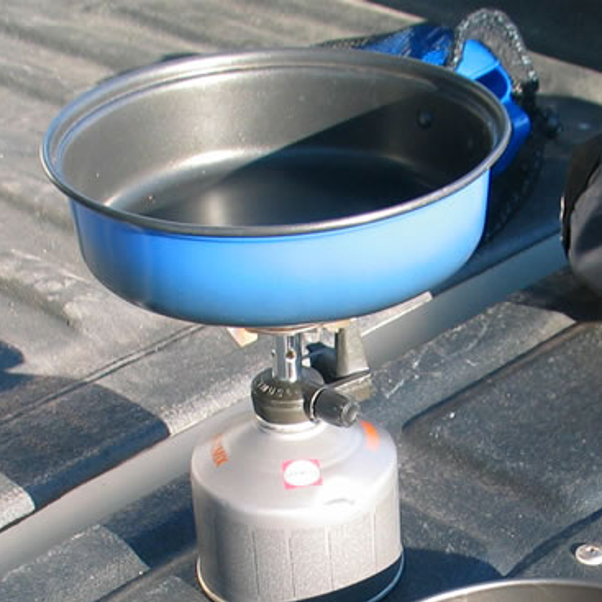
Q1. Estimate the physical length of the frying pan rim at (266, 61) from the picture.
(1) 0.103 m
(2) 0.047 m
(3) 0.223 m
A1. (3)

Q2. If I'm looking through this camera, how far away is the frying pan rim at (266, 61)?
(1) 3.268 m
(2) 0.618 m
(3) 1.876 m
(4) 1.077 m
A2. (4)

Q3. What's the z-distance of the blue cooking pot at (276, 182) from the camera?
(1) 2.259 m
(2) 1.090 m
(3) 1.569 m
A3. (2)

